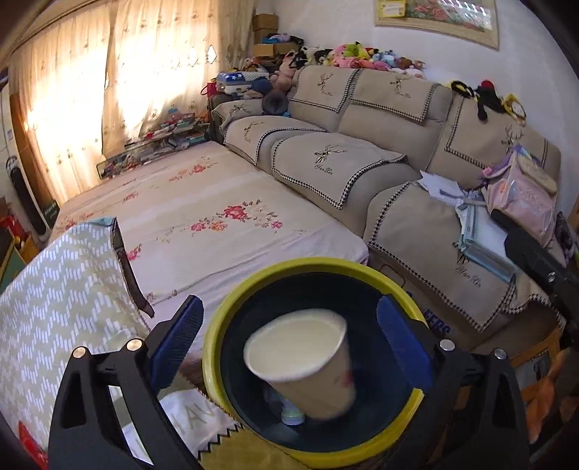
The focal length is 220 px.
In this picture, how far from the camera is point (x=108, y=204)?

1.31 meters.

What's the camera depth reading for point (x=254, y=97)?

1.81 meters.

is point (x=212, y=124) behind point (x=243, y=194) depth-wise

Yes.

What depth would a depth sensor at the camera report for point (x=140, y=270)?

0.85 meters.

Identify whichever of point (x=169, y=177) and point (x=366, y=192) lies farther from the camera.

Point (x=169, y=177).

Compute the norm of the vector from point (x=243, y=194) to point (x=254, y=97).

1.19 meters.

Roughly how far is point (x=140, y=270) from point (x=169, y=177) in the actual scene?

0.98 meters.

